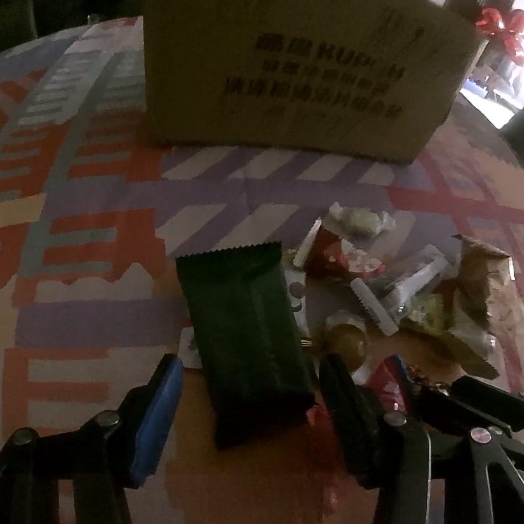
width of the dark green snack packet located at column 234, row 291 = 5 cm
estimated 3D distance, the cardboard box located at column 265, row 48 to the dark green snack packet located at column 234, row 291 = 14 cm
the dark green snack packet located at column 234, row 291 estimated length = 9 cm
